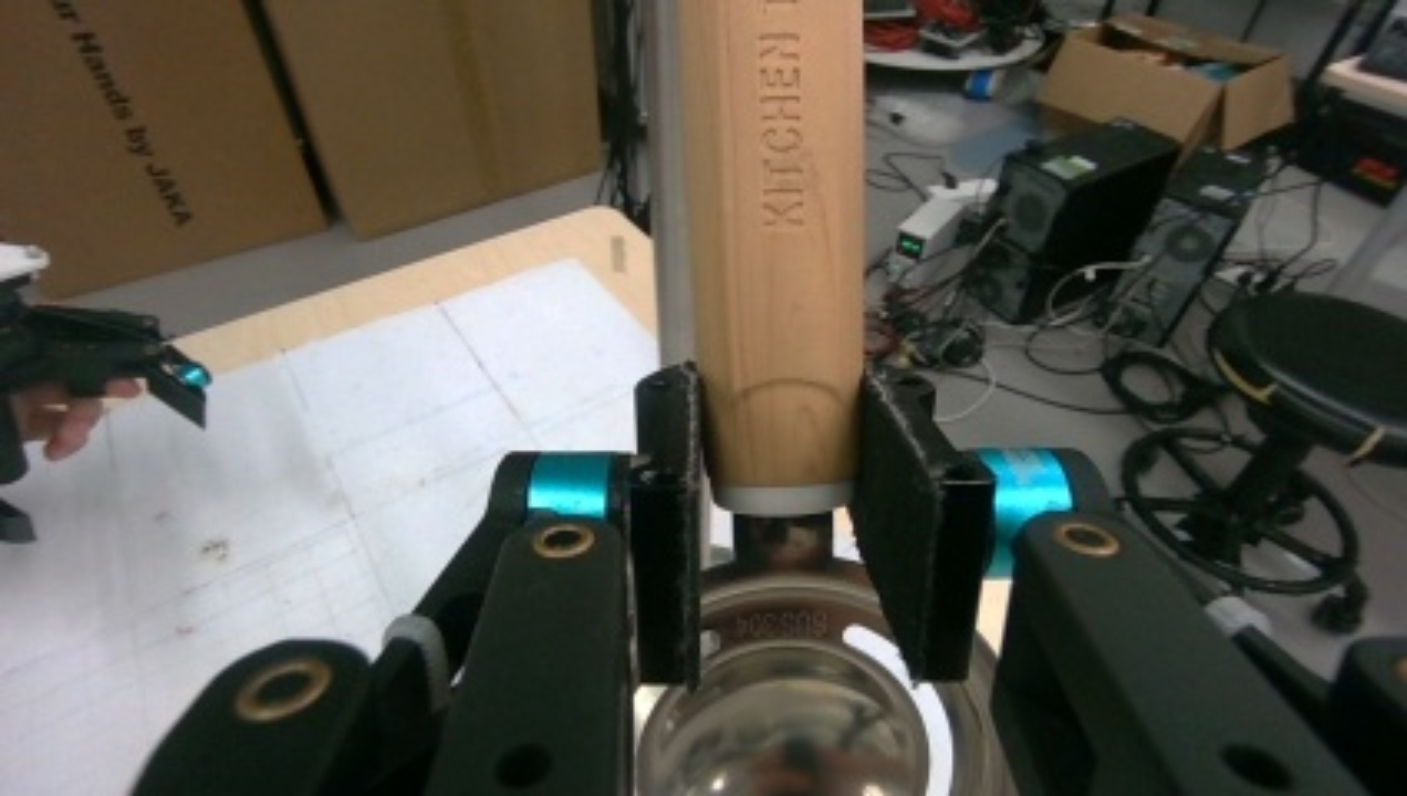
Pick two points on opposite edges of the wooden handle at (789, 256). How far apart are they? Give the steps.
Physical size ≈ 2.3 cm
Edge pixels: (692, 258), (862, 255)
Size in the image = √((862 − 692)² + (258 − 255)²) = 170 px
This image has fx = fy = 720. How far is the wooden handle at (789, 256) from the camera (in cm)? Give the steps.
Distance = focal length × physical size / size in the image = 720 × 2.3 / 170 = 9.7 cm
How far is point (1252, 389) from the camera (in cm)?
89.1
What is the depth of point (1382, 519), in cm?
129.5
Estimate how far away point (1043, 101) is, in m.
2.359
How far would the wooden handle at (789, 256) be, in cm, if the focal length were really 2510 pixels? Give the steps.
Distance = focal length × physical size / size in the image = 2510 × 2.3 / 170 = 34.0 cm
